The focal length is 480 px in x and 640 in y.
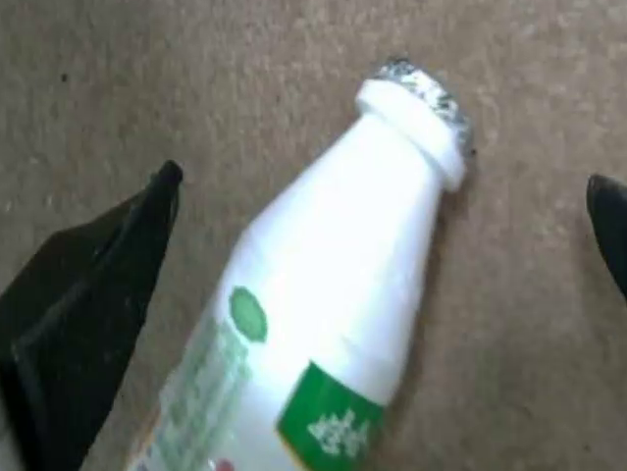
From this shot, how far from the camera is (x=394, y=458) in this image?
0.484 ft

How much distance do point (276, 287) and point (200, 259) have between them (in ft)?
0.26

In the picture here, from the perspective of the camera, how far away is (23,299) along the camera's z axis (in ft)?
0.27

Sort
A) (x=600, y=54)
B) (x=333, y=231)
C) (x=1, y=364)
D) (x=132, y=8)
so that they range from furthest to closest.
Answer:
(x=132, y=8), (x=600, y=54), (x=333, y=231), (x=1, y=364)

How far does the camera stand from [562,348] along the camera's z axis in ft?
0.45

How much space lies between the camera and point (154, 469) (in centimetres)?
10.9

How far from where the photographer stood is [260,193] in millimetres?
164

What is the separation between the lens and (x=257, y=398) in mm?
98

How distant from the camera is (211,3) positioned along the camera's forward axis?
17.4 cm

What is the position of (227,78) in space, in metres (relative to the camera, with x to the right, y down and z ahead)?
(-0.030, -0.042, 0.171)

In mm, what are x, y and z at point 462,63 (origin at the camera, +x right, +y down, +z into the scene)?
(48, -41, 146)

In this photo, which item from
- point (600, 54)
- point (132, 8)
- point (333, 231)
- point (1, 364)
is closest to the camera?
point (1, 364)

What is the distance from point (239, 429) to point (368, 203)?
4.3cm

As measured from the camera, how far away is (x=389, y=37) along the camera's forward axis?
15.4 centimetres

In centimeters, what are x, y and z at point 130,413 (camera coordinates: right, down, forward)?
(-6.4, 4.6, 17.4)

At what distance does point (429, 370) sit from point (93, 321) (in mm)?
97

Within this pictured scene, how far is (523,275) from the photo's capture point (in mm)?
139

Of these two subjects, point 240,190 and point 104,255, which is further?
point 240,190

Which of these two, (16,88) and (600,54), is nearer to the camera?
(600,54)

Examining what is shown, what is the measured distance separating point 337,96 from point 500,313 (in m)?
0.07

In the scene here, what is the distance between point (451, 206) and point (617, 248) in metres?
0.05

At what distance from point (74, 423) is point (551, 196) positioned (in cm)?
12.9

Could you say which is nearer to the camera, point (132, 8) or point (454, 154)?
point (454, 154)
